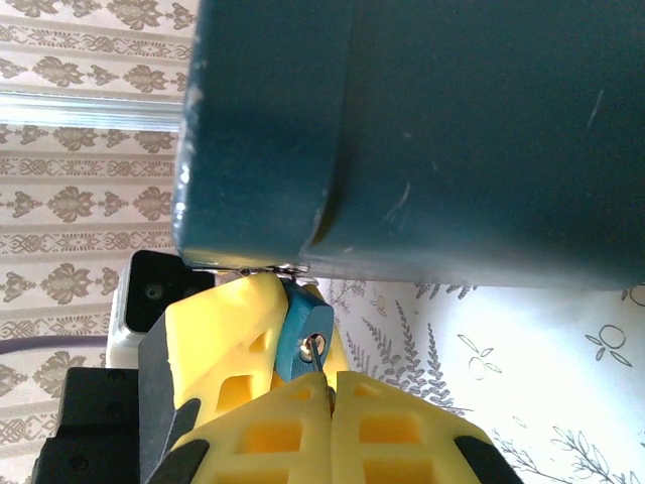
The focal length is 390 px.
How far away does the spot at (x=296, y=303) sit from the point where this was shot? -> 107 mm
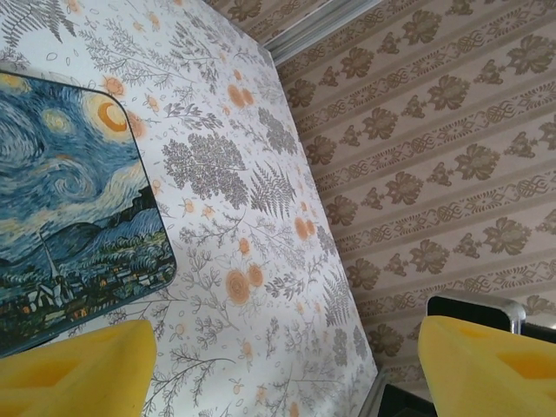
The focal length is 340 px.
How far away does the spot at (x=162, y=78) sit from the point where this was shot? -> 390 mm
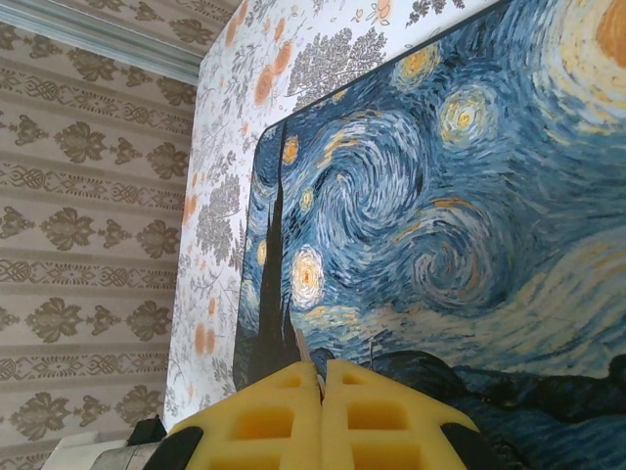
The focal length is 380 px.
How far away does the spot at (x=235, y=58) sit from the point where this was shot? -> 485 mm
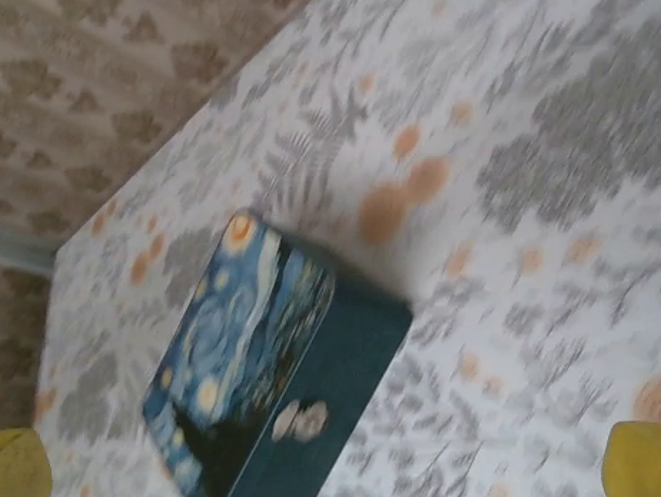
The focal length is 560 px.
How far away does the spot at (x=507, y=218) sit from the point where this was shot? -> 328 mm
